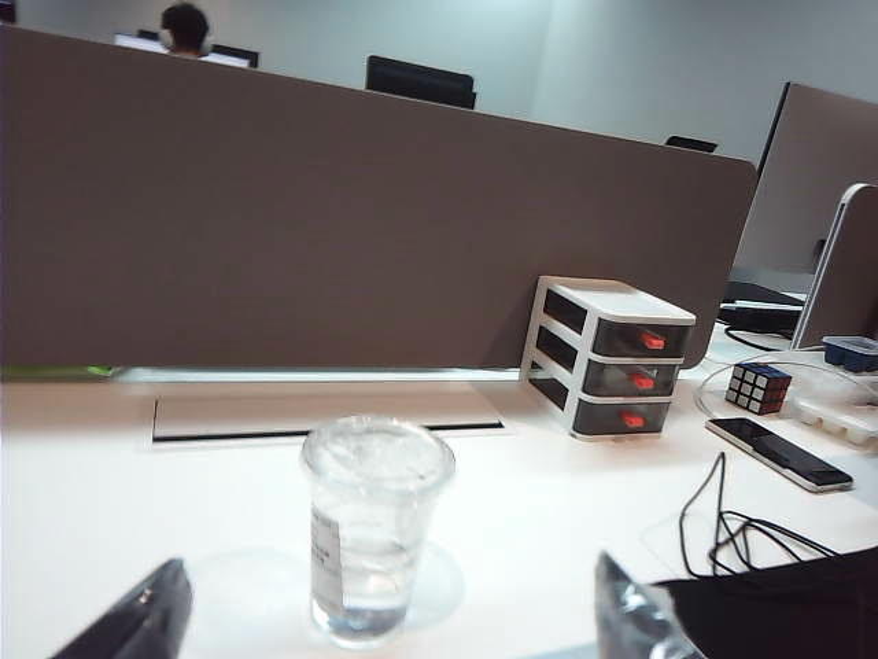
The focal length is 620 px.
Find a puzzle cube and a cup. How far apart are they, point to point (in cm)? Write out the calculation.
Puzzle cube: at (757, 387), depth ~ 90.2 cm
Cup: at (379, 470), depth ~ 36.9 cm
Difference in the image plane ~ 48.5 cm
Depth difference = 90.2 - 36.9 = 53.3 cm
Straight-line distance = sqrt(difference in the image plane**2 + depth difference**2) = sqrt(48.5**2 + 53.3**2) = 72.1 cm
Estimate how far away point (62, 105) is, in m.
0.577
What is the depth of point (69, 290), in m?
0.636
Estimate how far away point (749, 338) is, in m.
1.345
